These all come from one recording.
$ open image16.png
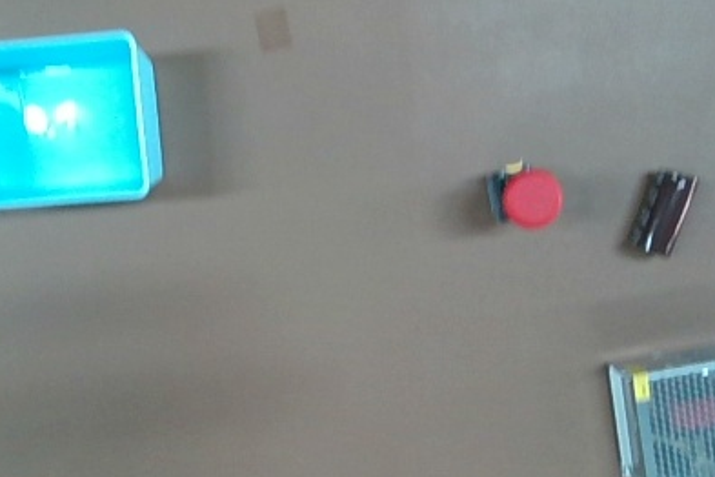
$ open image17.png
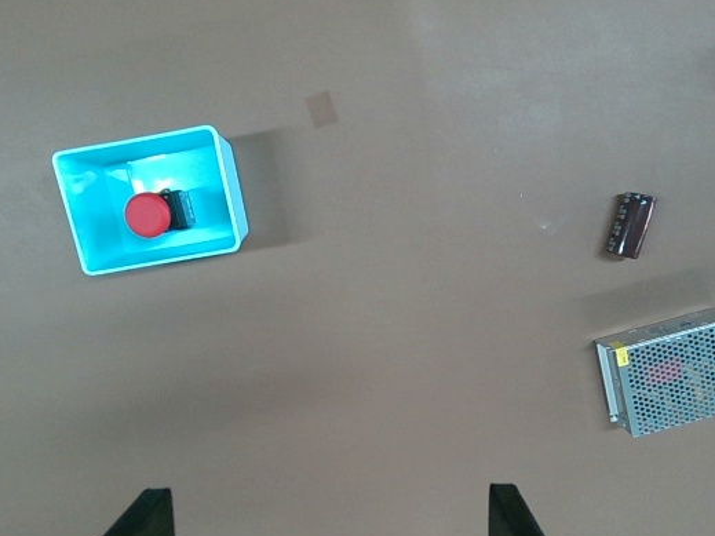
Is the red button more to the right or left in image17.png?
left
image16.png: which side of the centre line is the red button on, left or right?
right
